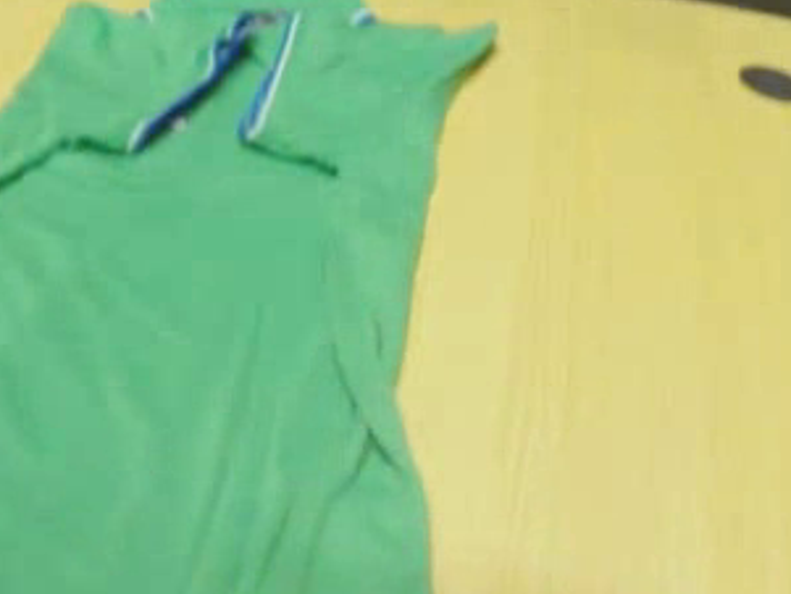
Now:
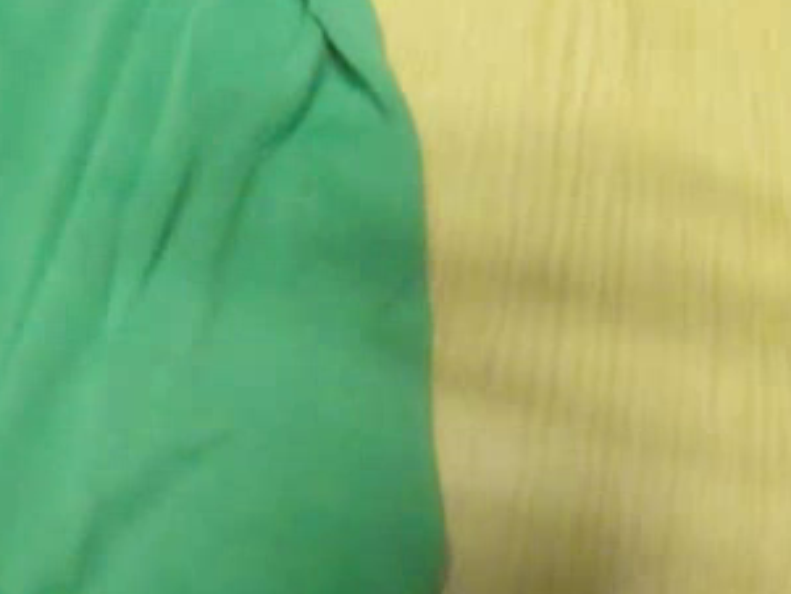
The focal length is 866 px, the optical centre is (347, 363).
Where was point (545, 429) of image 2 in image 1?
out of view
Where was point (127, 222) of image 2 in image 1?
[247, 545]
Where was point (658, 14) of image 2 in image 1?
[594, 388]
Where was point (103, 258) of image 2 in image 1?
[233, 568]
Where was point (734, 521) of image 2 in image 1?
out of view
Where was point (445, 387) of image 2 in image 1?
out of view
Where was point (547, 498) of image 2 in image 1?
out of view
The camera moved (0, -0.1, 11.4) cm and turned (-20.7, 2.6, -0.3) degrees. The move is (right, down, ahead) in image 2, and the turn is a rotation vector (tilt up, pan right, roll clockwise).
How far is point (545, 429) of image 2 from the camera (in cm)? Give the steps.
In image 1: out of view, so can't triangulate
Depth by eye ~ 16.5 cm
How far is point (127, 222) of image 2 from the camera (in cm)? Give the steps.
In image 1: (247, 545)
Lens distortion: too large to triangulate
Depth by eye ~ 18.2 cm
